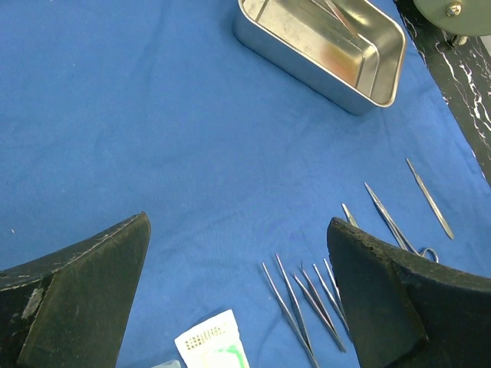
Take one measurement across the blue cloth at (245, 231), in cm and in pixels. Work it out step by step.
True size ~ 34.8 cm
Endpoints: (245, 47), (245, 350)
Size in the image = 350 - 47 = 303 px
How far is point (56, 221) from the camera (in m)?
0.262
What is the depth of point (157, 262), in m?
0.285
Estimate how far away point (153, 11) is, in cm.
34.5
